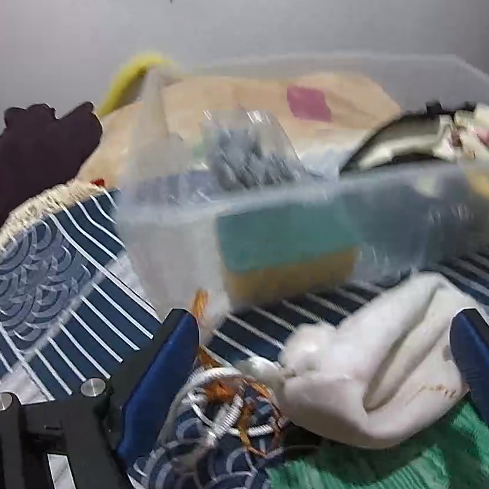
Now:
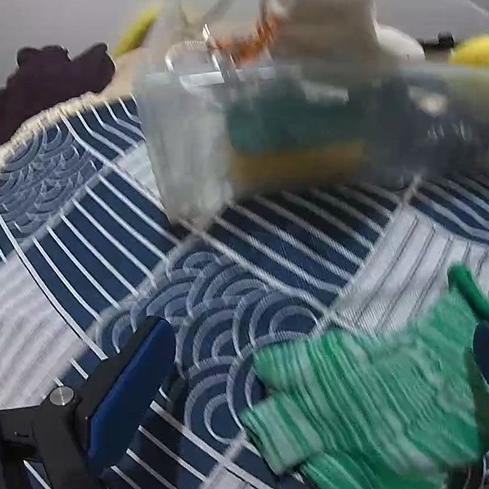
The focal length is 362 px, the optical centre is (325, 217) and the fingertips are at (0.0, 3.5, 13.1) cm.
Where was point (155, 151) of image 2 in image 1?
[147, 279]
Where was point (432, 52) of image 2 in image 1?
[421, 122]
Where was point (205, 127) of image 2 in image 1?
[197, 252]
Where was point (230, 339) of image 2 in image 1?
[243, 455]
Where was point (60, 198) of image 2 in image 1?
[57, 306]
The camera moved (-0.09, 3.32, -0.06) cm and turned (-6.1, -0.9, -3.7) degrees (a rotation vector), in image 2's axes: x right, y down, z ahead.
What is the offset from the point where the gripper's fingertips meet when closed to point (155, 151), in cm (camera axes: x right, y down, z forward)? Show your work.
Same point in image 1: (147, 279)
Lens distortion: too large to triangulate
Estimated depth ≈ 13.3 cm
Right of the camera ≈ -6.9 cm
Down from the camera ≈ -2.7 cm
From the fingertips = (right, down, depth) − fingertips = (-6.9, -2.7, 13.3) − (0.0, 3.5, 13.1) = (-6.9, -6.2, 0.2) cm
Between the fingers? no
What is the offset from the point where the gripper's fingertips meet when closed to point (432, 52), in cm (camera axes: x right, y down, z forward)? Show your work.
Same point in image 1: (421, 122)
Lens distortion: too large to triangulate
Estimated depth ≈ 24.3 cm
Right of the camera ≈ 8.1 cm
Down from the camera ≈ -12.4 cm
From the fingertips = (right, down, depth) − fingertips = (8.1, -12.4, 24.3) − (0.0, 3.5, 13.1) = (8.1, -15.9, 11.2) cm
Between the fingers? no
